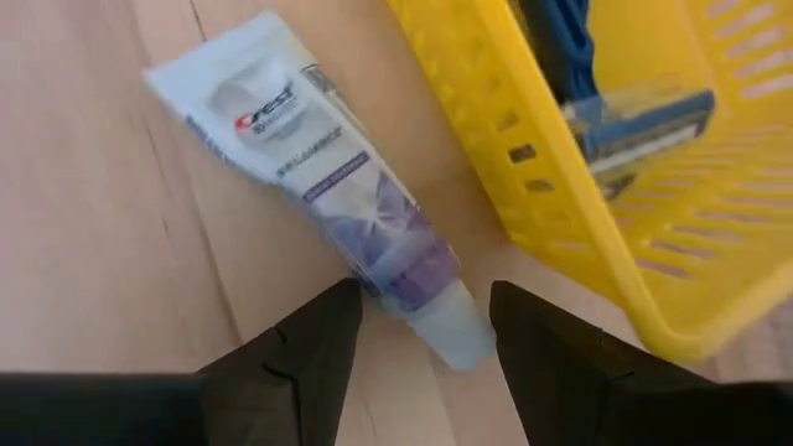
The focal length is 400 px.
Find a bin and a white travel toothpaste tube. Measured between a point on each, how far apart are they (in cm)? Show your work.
Bin: pixel (678, 248), depth ≈ 8.8 cm
White travel toothpaste tube: pixel (245, 87), depth ≈ 8.9 cm
Difference across the image ≈ 10.2 cm
Depth difference = 8.9 - 8.8 = 0.1 cm
Straight-line distance = sqrt(difference across the image^2 + depth difference^2) = sqrt(10.2^2 + 0.1^2) = 10.2 cm
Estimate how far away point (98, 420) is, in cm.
3.6
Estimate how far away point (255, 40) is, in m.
0.09
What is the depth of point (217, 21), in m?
0.10
